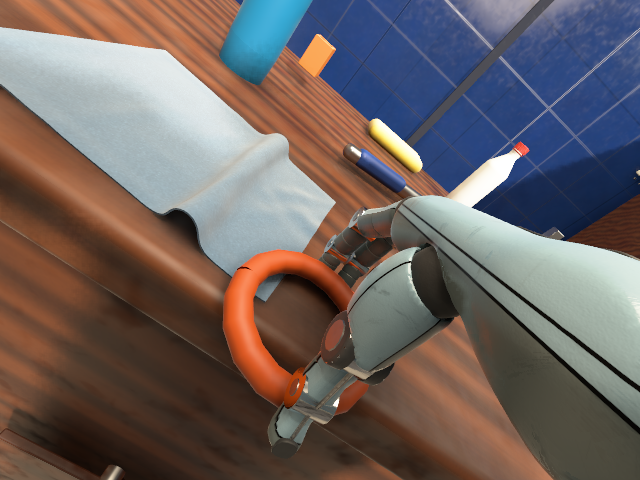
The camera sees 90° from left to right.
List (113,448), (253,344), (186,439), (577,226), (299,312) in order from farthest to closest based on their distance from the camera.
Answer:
(577,226), (113,448), (186,439), (299,312), (253,344)

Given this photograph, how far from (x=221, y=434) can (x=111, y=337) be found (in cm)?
14.3

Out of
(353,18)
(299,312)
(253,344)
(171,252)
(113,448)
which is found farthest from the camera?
(353,18)

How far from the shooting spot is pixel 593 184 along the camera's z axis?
227.6 centimetres

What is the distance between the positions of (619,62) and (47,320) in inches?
112.16

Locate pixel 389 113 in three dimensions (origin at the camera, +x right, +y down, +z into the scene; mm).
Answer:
(496, -903, 2288)

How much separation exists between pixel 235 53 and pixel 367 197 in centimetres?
26.3

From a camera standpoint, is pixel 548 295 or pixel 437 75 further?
pixel 437 75

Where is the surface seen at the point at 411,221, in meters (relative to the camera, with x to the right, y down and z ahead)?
(0.036, -0.007, 0.128)

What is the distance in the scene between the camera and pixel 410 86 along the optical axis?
2.181 metres

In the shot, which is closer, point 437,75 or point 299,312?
point 299,312

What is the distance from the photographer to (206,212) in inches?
7.69

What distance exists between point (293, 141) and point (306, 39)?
2.129m

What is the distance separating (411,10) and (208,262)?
7.791ft

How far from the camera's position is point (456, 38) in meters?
2.007

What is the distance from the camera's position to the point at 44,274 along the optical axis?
0.804 feet

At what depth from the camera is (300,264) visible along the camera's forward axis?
0.216 m

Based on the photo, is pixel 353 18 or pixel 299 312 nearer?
pixel 299 312

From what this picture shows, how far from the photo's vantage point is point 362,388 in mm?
180

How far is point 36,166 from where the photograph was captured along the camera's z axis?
0.162m

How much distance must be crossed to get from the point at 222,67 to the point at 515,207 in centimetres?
259.8

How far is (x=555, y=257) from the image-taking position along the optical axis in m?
0.066

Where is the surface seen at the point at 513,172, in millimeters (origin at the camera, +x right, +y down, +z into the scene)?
(1408, -491, 2332)
